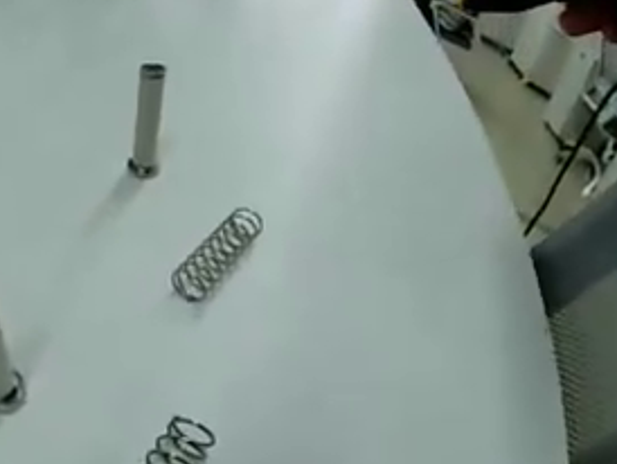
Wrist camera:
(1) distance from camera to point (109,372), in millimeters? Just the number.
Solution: 144
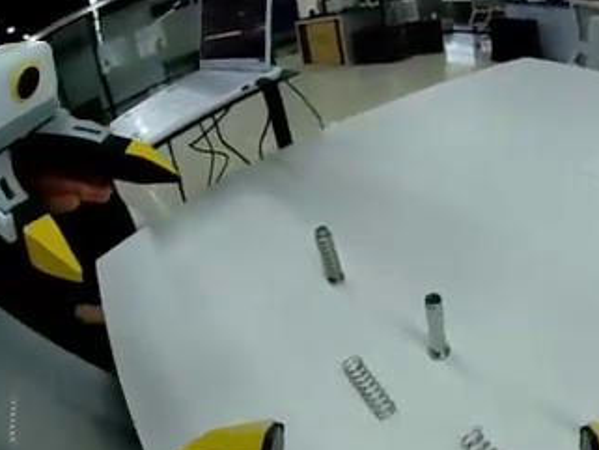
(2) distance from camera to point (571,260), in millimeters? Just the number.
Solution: 295
